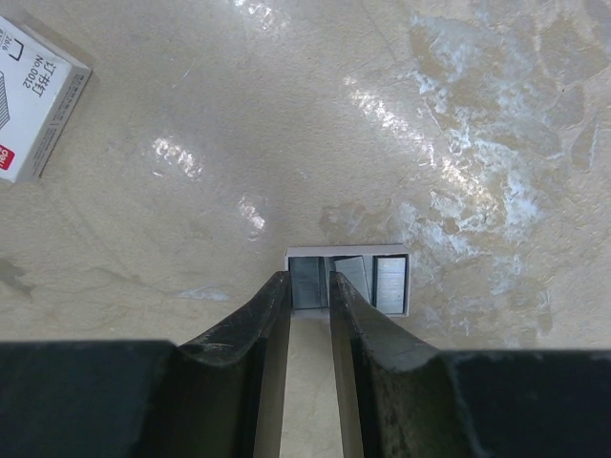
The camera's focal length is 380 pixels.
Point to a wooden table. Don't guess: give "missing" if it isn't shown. missing
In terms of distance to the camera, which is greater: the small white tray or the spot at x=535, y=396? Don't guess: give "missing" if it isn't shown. The small white tray.
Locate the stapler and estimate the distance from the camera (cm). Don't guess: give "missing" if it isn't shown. missing
